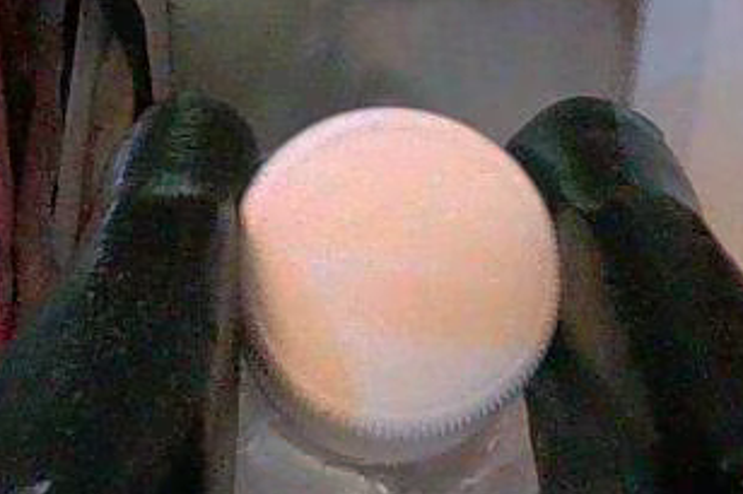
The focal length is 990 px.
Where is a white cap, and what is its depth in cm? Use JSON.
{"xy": [399, 247], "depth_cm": 8.2}
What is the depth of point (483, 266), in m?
0.081
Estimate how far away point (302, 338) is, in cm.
7.9
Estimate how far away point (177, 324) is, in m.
0.067
